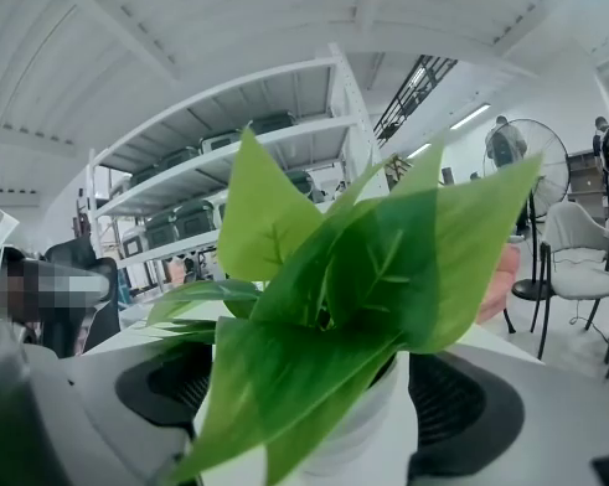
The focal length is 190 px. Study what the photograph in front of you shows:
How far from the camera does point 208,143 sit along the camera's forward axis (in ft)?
3.37

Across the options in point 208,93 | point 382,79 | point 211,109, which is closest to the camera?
point 208,93

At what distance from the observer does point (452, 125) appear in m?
3.34

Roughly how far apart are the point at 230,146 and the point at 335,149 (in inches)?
29.28

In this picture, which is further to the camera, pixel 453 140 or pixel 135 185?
pixel 453 140

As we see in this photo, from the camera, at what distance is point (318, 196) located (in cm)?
108.3

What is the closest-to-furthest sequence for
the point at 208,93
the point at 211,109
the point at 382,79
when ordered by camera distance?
the point at 208,93
the point at 211,109
the point at 382,79

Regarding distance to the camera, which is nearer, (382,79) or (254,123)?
(254,123)

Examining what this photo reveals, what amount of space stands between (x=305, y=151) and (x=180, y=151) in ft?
2.78

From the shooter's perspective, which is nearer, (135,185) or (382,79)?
(135,185)

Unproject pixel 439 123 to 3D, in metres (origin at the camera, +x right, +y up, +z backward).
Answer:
(3.291, 2.944, -3.536)

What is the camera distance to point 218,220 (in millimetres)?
1083

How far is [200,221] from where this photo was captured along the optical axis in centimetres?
110.2

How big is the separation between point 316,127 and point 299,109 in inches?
25.60

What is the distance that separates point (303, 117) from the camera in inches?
56.96

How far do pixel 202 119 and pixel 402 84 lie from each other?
525.7cm

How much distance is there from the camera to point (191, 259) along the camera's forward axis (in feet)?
16.02

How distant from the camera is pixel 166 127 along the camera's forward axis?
104.1 centimetres

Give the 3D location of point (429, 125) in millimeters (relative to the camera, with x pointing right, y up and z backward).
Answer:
(3066, 2897, -3666)

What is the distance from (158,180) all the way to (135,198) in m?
0.36

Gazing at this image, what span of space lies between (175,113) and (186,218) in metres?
0.71

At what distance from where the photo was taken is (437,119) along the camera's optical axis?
336.8cm

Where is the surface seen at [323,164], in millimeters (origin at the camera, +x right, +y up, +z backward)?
(157, 672, -1529)
